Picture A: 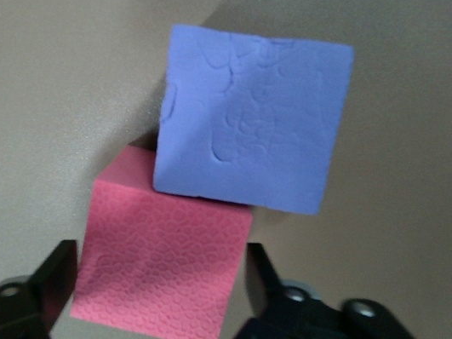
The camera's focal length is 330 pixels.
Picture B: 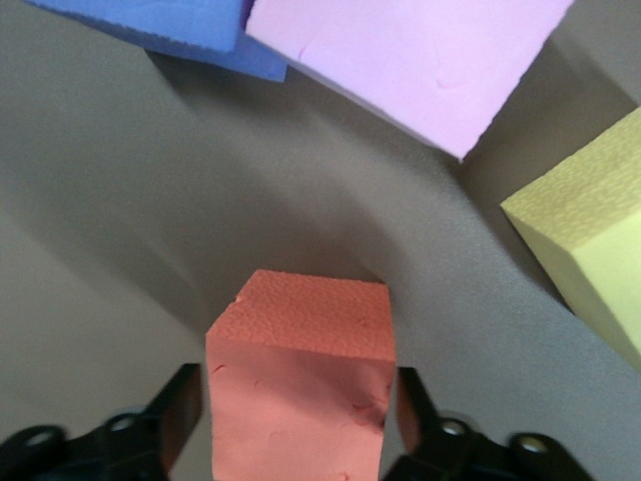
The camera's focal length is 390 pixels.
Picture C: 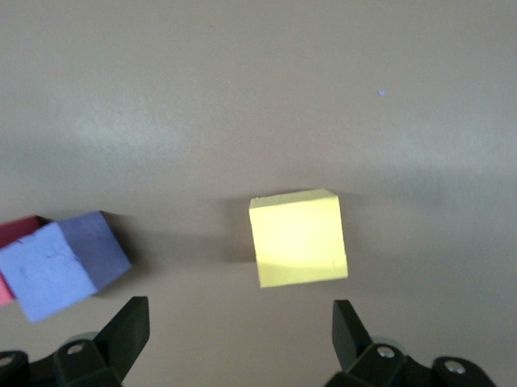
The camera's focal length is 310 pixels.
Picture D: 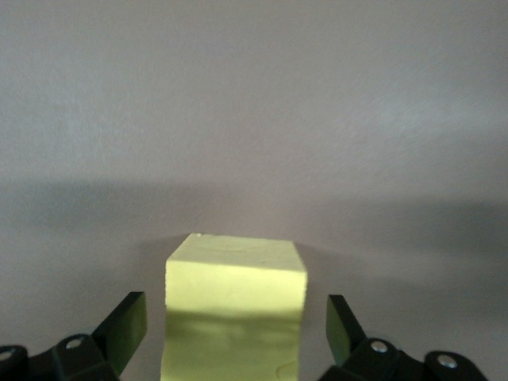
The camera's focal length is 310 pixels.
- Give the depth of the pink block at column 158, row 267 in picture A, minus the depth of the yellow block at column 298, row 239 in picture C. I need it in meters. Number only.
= -0.098
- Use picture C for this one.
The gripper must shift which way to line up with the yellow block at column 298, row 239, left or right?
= right
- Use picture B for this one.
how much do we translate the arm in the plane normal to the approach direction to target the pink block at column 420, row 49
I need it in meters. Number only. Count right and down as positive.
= 0.033, -0.114
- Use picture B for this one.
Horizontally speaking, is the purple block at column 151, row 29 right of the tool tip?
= no
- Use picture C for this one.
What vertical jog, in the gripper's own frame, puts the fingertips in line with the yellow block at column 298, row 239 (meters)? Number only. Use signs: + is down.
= -0.027
